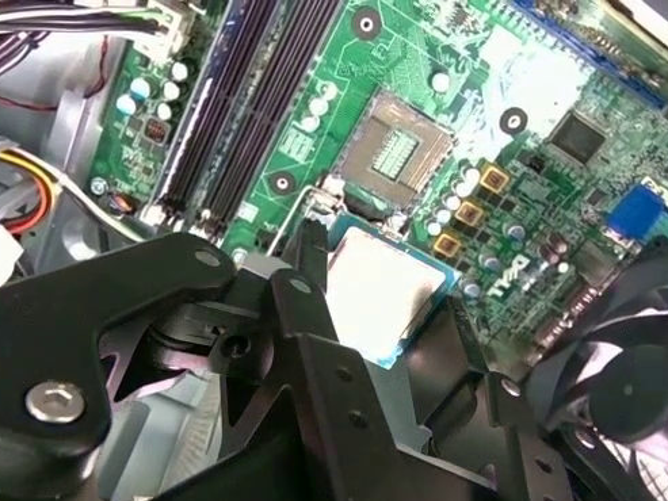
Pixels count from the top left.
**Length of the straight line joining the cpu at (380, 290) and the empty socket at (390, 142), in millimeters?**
About 113 millimeters

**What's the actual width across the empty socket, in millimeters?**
About 40 millimeters

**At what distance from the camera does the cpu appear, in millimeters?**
About 148 millimeters

